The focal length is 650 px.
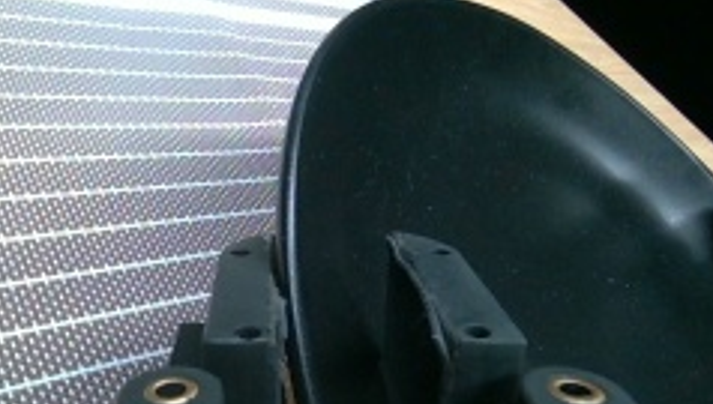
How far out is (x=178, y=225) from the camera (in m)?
0.175

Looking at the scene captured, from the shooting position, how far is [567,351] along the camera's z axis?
0.184 metres

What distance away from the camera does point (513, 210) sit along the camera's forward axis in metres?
0.196

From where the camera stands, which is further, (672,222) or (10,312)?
(672,222)

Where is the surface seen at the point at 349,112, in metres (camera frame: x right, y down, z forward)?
(-0.002, -0.021, 0.158)

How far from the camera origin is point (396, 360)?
0.097 metres

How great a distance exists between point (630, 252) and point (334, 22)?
17.8 centimetres

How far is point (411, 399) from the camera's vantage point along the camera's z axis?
0.089 meters

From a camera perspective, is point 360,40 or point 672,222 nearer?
point 360,40

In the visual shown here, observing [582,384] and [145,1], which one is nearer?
[582,384]

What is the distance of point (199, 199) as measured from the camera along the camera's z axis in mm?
188

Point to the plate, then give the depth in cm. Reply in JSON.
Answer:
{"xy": [567, 196], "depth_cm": 21.2}

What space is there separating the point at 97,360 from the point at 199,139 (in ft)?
0.297

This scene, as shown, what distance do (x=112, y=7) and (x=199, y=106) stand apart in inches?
2.09

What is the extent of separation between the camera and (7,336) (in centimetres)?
12.7

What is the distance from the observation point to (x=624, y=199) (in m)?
0.224

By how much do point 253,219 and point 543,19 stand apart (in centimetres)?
39.0

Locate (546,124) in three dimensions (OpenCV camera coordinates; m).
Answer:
(0.059, -0.024, 0.216)
